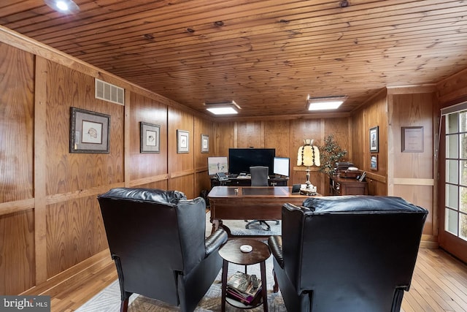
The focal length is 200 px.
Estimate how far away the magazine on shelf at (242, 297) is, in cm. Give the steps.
Endpoints: (226, 294), (261, 299)
Physical span: about 31.8 cm
Span in pixels = sqrt((261 - 226)^2 + (299 - 294)^2) = 35 px
Depth = focal length * physical span / span in pixels = 200 * 31.8 / 35 = 181.7 cm
